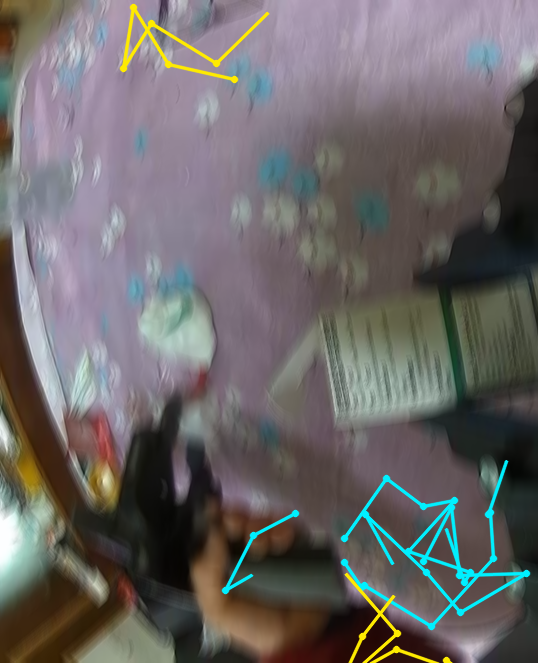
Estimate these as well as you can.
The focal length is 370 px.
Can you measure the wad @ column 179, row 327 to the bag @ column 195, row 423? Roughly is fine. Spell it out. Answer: Ten centimetres.
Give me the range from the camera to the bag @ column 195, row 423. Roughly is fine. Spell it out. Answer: Thirty-three centimetres.
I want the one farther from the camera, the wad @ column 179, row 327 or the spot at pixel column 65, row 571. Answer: The spot at pixel column 65, row 571.
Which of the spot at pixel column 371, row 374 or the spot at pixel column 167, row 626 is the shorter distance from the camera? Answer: The spot at pixel column 371, row 374.
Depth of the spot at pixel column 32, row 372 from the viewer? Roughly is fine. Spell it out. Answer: Seventy-six centimetres.
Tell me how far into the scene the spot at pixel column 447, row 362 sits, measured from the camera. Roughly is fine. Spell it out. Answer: Nine centimetres.
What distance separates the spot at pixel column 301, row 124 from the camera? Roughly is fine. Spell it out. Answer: Twenty-one centimetres.
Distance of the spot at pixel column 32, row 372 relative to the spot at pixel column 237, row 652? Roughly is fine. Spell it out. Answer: One hundred twenty-five centimetres.
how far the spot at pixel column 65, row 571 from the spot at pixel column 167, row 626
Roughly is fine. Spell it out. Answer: Forty-five centimetres.
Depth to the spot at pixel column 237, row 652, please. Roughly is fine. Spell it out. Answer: One hundred one centimetres.
